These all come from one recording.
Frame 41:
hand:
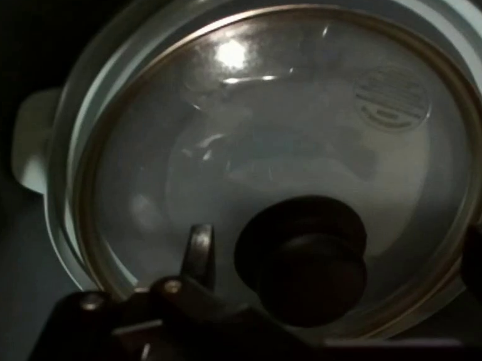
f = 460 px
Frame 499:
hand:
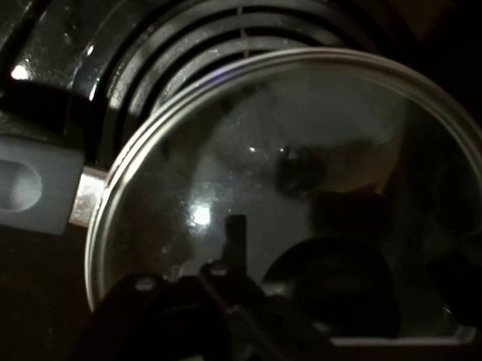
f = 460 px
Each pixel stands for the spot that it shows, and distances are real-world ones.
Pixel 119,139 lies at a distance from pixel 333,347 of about 21.4 cm.
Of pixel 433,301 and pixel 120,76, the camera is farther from pixel 120,76.
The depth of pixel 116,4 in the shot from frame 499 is 26.0 cm.
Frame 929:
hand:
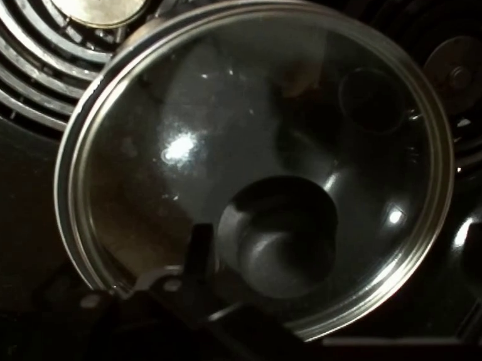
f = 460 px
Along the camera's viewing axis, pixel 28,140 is 29.3 cm out.
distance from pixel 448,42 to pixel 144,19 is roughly 19.6 cm
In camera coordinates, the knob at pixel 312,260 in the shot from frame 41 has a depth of 16.5 cm.
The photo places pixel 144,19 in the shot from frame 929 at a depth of 27.6 cm.
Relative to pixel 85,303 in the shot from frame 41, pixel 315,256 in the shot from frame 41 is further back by 6.0 cm.
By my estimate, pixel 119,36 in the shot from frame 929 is 27.9 cm from the camera.
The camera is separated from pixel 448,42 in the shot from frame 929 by 30.4 cm.
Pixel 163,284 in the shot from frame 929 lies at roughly 11.4 cm from the camera.
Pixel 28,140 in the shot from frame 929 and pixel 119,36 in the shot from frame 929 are 8.6 cm apart.
